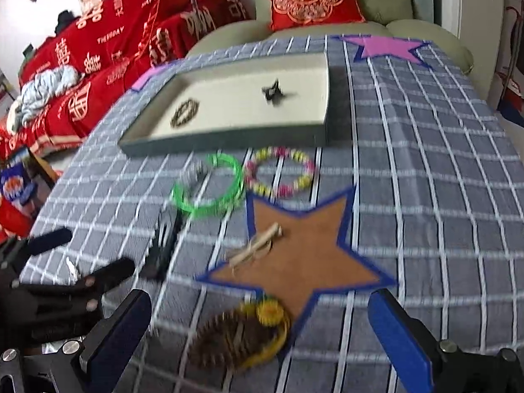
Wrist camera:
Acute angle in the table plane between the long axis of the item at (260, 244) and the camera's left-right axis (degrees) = 34
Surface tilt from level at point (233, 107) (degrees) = 1
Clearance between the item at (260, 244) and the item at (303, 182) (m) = 0.038
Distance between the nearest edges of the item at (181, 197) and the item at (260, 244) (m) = 0.046
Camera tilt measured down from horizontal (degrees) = 50
